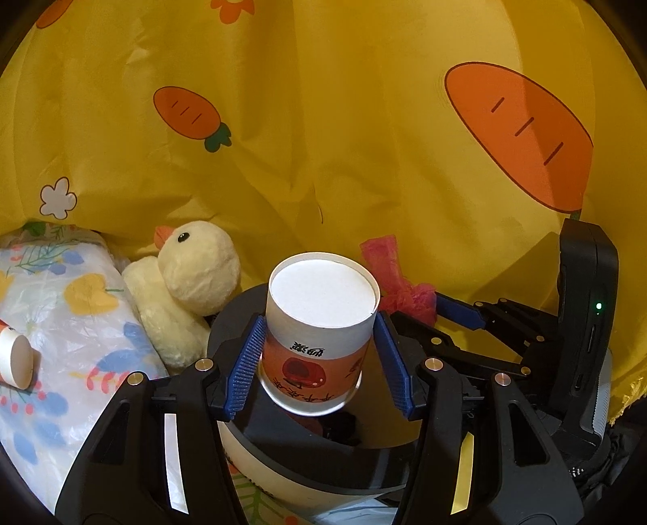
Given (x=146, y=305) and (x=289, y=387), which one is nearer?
(x=289, y=387)

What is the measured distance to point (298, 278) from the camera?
11.5 cm

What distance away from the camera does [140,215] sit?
1.092 ft

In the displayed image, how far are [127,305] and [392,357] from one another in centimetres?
28.1

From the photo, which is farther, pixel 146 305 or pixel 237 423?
pixel 146 305

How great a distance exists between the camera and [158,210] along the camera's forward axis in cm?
36.1

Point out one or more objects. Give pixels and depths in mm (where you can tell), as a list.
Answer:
- bin [323,451]: 97 mm
- soft yellow toy duck [189,282]: 285 mm
- crinkly flower sheet [73,306]
- paper cup [319,324]: 95 mm

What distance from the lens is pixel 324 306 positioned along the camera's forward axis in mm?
103

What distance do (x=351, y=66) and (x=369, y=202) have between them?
0.458 ft

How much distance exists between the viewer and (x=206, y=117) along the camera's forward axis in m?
0.337

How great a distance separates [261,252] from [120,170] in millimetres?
295

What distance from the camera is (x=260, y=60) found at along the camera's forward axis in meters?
0.244

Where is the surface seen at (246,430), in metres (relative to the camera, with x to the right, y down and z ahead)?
(-0.037, 0.087, 0.097)

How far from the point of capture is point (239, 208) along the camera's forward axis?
1.410 feet

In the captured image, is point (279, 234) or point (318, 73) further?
point (279, 234)

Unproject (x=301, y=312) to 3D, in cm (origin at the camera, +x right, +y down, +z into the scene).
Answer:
(-0.8, 2.3, 9.9)

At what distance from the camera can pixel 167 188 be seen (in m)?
0.358

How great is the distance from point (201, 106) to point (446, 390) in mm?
457
